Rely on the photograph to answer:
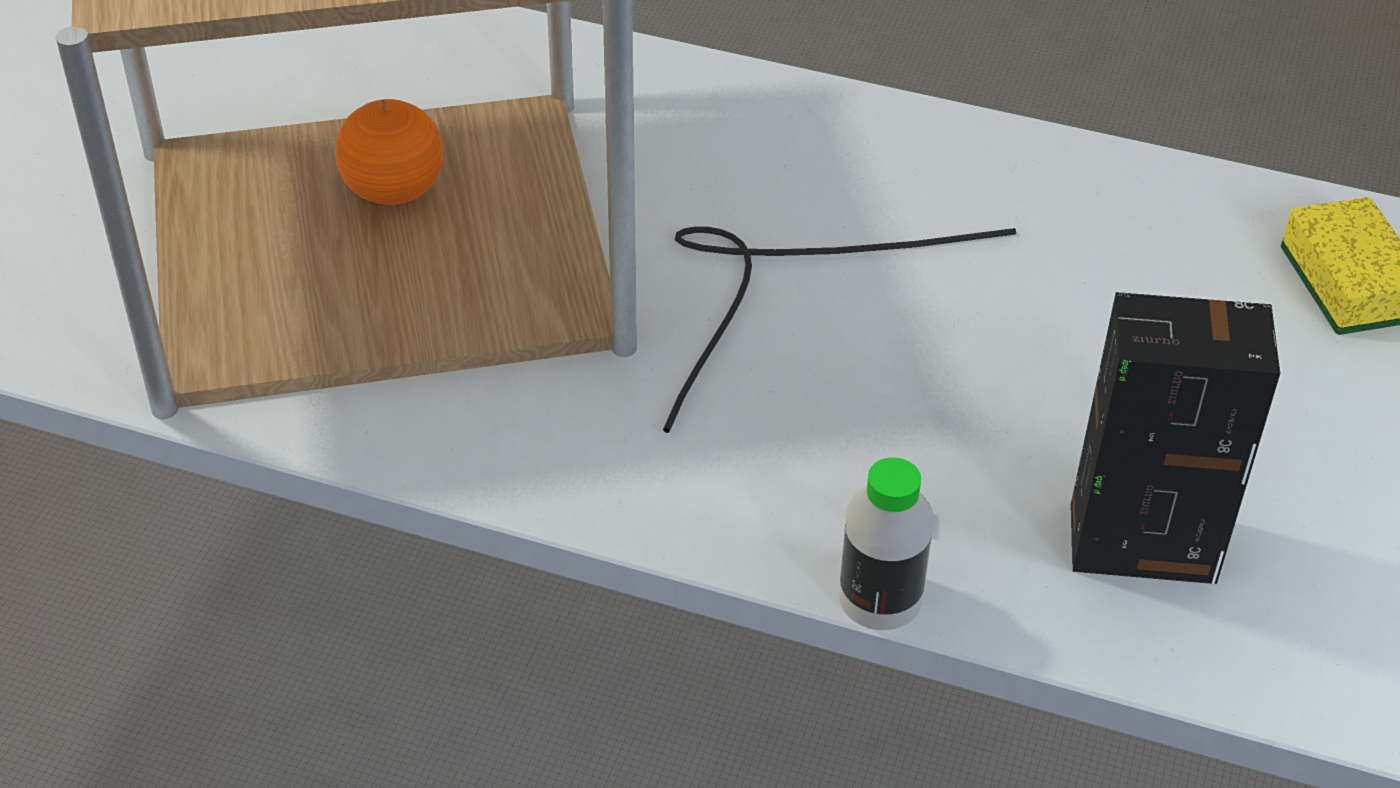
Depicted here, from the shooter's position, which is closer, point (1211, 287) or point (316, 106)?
point (1211, 287)

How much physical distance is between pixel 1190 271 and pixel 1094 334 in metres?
0.099

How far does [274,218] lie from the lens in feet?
4.791

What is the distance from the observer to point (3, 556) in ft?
7.496

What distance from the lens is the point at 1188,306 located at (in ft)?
3.809

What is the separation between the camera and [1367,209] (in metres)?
1.445

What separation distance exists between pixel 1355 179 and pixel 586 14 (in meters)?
1.094

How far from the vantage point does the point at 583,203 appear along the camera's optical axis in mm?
1476

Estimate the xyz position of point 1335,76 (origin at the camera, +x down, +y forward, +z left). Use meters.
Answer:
(-0.446, 2.918, -0.892)

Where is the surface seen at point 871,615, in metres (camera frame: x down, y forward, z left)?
(0.130, 1.222, -0.101)

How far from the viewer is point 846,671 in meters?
2.190

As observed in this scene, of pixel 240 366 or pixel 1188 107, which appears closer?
pixel 240 366

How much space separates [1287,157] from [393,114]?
1692 mm

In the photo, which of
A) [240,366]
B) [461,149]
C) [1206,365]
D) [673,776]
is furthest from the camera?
[673,776]

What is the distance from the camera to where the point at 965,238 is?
1468 millimetres

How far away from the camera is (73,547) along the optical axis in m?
2.295

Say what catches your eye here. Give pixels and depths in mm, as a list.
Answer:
- box (1172, 436): 1169 mm

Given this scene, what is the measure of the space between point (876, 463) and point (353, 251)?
17.70 inches
